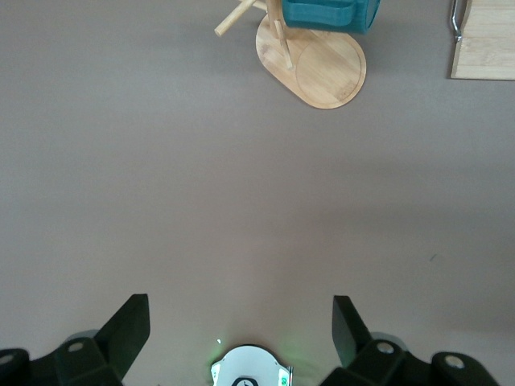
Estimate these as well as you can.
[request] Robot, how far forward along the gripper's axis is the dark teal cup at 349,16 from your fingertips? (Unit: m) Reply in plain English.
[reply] Along where the gripper points, the separation between its tips and the dark teal cup at 349,16 is 0.182 metres.
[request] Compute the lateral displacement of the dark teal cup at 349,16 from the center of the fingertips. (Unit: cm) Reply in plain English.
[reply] The side offset from the fingertips to the dark teal cup at 349,16 works out to 10.4 centimetres to the right.
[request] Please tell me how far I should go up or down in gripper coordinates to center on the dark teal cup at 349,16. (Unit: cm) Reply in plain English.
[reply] The up/down move of the end effector in its own frame that lines it up with the dark teal cup at 349,16 is 23.6 centimetres up.
